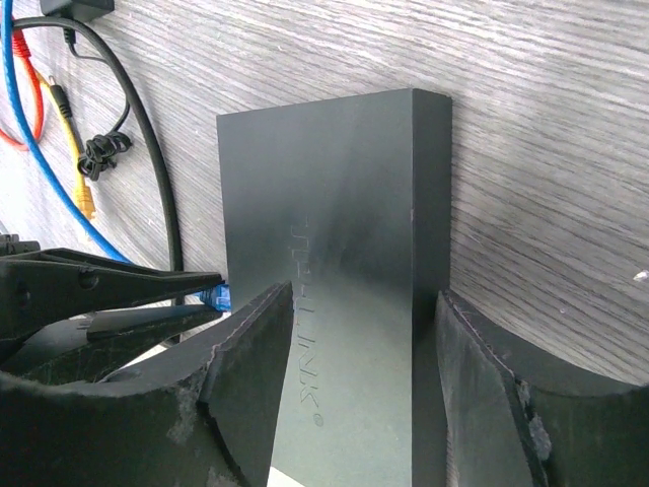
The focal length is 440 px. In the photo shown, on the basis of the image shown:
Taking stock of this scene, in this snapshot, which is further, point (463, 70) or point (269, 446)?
point (463, 70)

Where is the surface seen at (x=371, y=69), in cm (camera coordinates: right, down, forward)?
(1.8, -6.6, 16.4)

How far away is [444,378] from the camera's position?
122mm

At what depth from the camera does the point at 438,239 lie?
0.475ft

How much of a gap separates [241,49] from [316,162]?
0.309 feet

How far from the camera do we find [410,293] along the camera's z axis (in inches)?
5.39

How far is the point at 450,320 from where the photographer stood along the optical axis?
0.370 feet

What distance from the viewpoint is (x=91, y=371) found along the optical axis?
174 millimetres

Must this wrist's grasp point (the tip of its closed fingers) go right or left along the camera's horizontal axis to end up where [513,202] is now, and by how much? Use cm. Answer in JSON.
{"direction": "right", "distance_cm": 4.8}

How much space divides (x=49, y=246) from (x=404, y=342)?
43.6cm

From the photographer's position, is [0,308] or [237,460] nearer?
[237,460]

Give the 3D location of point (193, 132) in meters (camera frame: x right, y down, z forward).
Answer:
(-0.072, -0.062, 0.253)

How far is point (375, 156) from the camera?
0.138m

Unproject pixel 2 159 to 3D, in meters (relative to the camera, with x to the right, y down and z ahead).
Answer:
(-0.356, -0.093, 0.522)

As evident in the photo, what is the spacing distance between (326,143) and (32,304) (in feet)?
0.346

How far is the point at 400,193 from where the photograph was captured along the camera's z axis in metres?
0.134

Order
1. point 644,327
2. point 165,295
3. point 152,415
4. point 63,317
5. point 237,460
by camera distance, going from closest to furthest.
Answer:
point 152,415, point 237,460, point 644,327, point 63,317, point 165,295

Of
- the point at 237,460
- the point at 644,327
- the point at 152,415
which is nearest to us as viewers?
the point at 152,415

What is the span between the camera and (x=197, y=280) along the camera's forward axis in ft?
0.732

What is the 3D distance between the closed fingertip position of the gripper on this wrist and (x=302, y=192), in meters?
0.043

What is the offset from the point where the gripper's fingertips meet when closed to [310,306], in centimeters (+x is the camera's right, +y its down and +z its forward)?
(-1.7, 0.7, 2.1)

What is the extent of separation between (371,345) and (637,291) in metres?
0.083

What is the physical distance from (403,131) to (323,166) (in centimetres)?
3.4

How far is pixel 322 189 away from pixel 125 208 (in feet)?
0.728

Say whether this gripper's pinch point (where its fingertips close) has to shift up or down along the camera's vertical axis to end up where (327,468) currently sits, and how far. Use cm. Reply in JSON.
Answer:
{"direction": "down", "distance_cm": 7.4}

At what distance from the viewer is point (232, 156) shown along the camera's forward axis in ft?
0.618

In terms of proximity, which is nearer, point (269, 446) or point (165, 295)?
point (269, 446)
